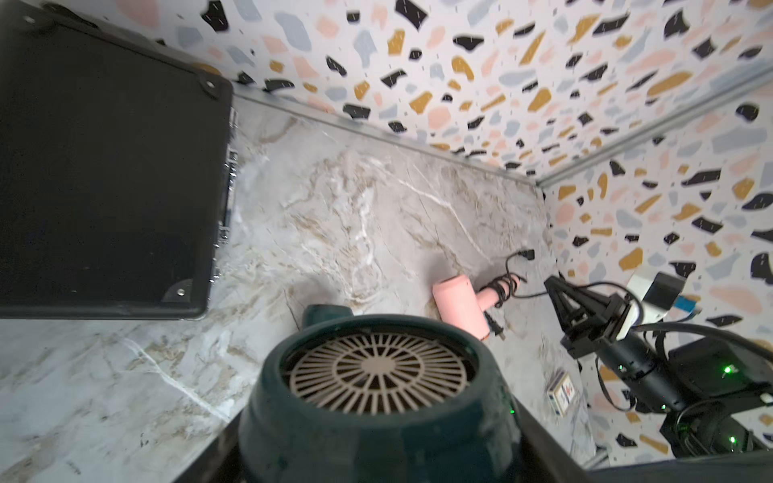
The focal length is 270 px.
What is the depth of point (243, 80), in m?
0.435
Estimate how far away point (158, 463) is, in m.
0.299
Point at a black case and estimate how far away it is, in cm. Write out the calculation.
Pixel: (116, 128)
Edge pixels: (116, 38), (116, 318)
Size in the image = 318 − 38 = 280 px
True size ≈ 29.1 cm
Depth = focal length × true size ÷ size in the image = 270 × 29.1 ÷ 280 = 28.1 cm
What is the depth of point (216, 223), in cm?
33.2
